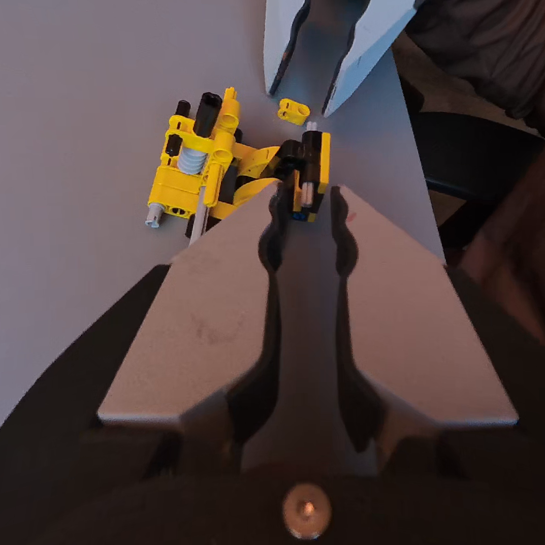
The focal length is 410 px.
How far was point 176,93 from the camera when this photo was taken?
0.186 meters

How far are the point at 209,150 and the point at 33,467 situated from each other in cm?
11.0

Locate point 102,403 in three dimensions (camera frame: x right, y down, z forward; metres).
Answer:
(-0.027, 0.020, 0.072)

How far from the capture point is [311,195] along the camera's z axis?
0.495 feet

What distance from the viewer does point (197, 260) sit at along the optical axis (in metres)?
0.098

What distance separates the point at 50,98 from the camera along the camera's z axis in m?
0.164

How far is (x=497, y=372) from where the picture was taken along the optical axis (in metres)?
0.070

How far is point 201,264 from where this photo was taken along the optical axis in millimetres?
97

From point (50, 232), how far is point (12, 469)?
103mm

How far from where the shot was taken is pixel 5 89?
0.522ft

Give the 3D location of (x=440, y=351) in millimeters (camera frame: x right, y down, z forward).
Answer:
(31, 14, 74)

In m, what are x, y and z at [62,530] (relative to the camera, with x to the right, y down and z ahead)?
(-0.024, 0.029, 0.055)

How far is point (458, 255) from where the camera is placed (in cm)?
37.2

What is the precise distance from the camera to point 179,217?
0.167m
